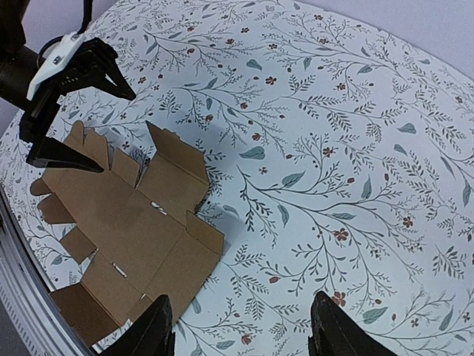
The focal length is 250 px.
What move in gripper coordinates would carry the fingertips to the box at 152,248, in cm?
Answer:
Move the gripper 11.2 cm left, 12.7 cm down and 17.9 cm forward.
